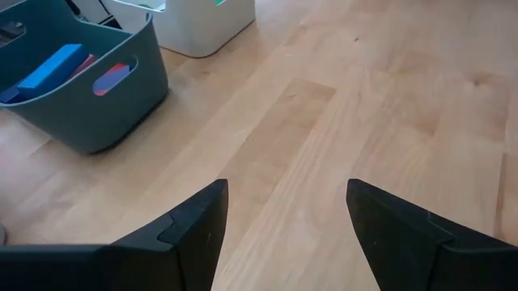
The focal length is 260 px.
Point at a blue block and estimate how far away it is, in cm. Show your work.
Pixel: (51, 73)
Edges: (24, 97), (83, 47)
Size in the image = sqrt((83 - 24)^2 + (97 - 47)^2) = 77 px
Physical size: about 7.9 cm
Distance from the camera = focal length * physical size / size in the image = 260 * 7.9 / 77 = 26.7 cm
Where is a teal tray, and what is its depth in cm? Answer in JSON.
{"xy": [89, 120], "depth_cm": 21.6}
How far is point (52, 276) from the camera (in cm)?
3.6
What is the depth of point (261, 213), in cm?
19.2
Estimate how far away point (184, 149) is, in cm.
24.0
